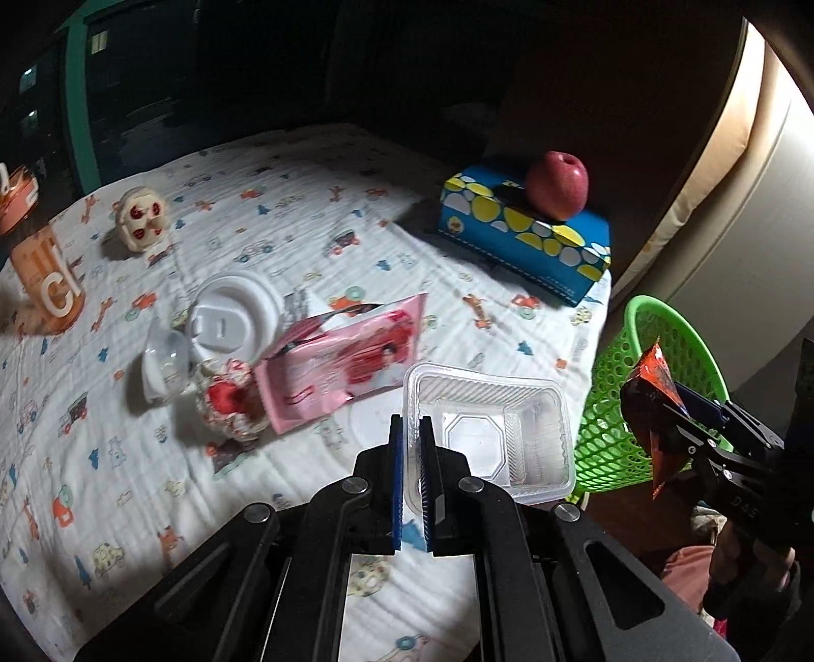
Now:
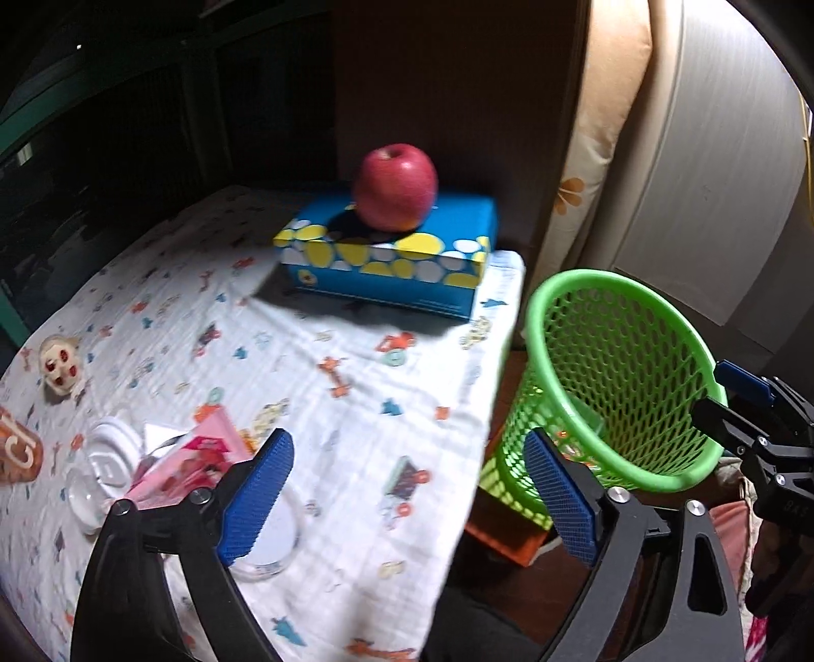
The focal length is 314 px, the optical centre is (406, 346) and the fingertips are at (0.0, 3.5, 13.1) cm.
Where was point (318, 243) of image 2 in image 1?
[488, 200]
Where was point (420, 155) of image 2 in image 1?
[583, 169]
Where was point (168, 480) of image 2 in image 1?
[353, 344]
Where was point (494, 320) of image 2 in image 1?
[593, 312]
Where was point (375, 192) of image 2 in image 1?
[554, 182]
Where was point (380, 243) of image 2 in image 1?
[540, 221]
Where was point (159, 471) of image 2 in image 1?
[348, 331]
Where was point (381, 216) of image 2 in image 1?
[551, 201]
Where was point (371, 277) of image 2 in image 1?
[520, 244]
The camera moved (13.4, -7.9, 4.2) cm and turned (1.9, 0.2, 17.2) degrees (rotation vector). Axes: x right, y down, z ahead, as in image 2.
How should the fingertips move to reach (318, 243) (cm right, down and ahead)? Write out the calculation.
Match in image 1: (488, 200)
Lens distortion: too large to triangulate
Depth by eye: about 29.9 cm
Right of the camera: about -9.0 cm
Down from the camera: about -10.5 cm
From the fingertips = (right, down, depth) - fingertips = (-9.0, -10.5, 29.9) - (0.0, 3.5, 13.1) = (-9.0, -14.0, 16.8) cm
Between the fingers? no
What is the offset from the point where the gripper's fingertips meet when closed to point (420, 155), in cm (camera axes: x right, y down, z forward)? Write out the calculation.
Match in image 1: (583, 169)
Lens distortion: too large to triangulate
Depth by eye: about 26.1 cm
Right of the camera: about 1.4 cm
Down from the camera: about -18.3 cm
From the fingertips = (right, down, depth) - fingertips = (1.4, -18.3, 26.1) - (0.0, 3.5, 13.1) = (1.4, -21.8, 13.0) cm
Between the fingers? no
